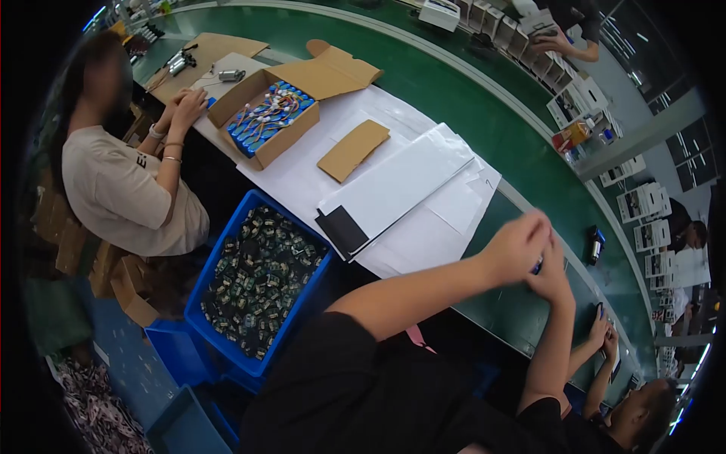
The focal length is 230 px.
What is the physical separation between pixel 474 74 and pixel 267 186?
707mm

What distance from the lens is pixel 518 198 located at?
49.1 centimetres

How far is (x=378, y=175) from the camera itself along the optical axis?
43.6 centimetres

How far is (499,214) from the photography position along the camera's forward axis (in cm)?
47.9

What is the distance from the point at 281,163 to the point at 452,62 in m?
0.621

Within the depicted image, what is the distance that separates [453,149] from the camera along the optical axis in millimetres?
473

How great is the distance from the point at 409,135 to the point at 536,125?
1.621ft

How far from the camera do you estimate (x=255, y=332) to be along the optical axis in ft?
1.651

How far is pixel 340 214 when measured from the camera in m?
0.410

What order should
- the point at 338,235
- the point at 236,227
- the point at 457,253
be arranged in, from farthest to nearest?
the point at 236,227, the point at 457,253, the point at 338,235

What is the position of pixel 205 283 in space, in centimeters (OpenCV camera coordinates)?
(-43.8, 11.9, 48.1)

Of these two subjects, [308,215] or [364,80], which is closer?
[308,215]

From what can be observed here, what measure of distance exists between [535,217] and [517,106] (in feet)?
1.892

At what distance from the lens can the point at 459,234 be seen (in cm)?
45.4

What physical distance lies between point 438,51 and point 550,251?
0.686m

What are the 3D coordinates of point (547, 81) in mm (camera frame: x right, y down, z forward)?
(834, -746, 677)

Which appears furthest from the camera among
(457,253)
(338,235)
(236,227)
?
(236,227)

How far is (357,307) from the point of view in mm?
294

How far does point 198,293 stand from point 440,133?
0.726m

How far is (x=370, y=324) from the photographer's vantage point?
0.292 m

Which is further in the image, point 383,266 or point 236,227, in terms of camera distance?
point 236,227

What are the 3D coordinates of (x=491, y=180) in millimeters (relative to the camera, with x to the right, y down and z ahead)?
(285, -139, 498)
